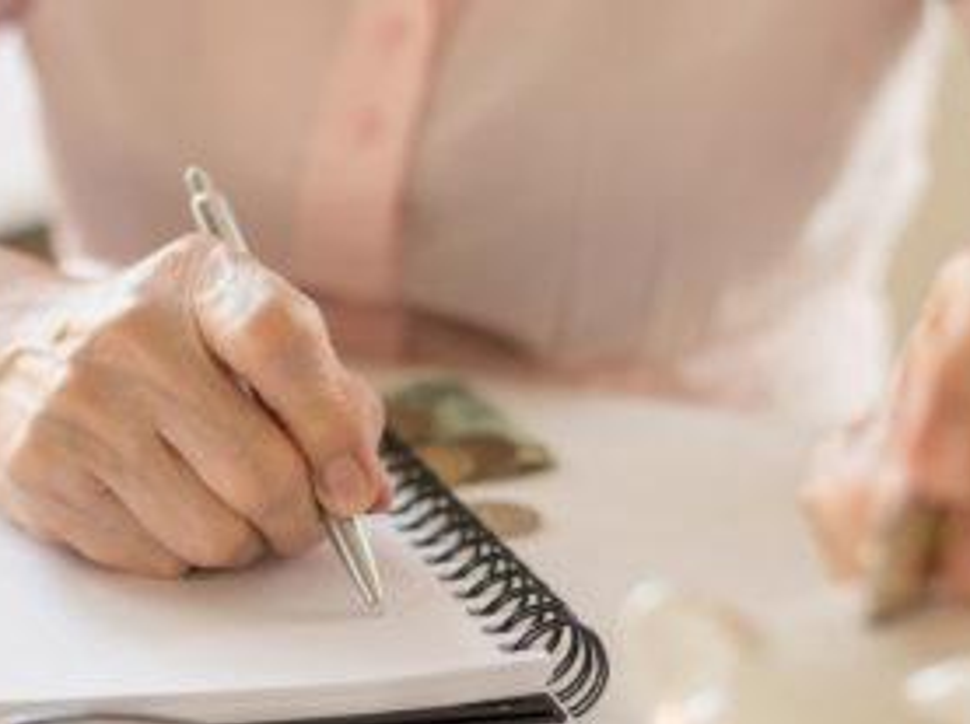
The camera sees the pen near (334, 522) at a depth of 0.963 metres.
